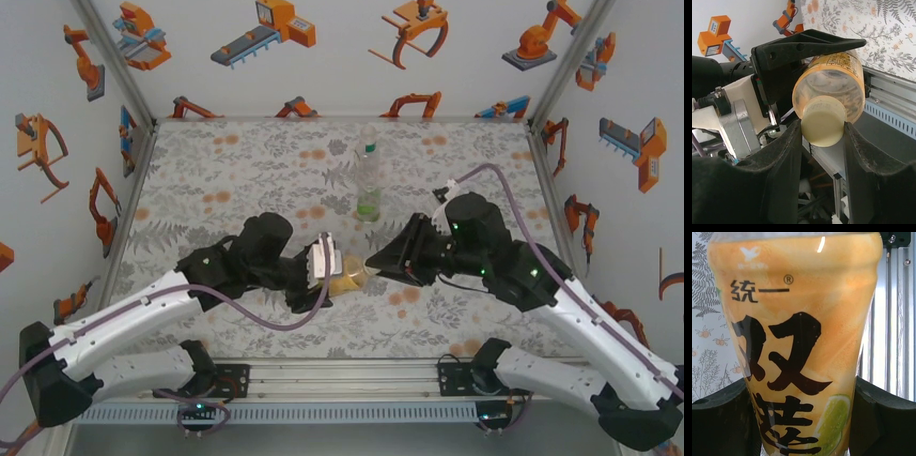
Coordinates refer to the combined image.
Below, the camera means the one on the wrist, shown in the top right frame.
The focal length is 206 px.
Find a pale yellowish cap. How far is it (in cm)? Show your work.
Position in the image: (823, 123)
Edges: (818, 146), (828, 96)
Size in pixels = sqrt((828 - 818)^2 + (146 - 96)^2) = 51 px
Actual size ≈ 3.8 cm
Depth = focal length * actual size / size in pixels = 206 * 3.8 / 51 = 15.3 cm
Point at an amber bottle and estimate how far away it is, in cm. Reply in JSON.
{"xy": [830, 83], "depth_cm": 17.6}
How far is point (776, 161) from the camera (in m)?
0.07
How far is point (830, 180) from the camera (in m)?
3.23
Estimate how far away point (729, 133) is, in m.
0.21
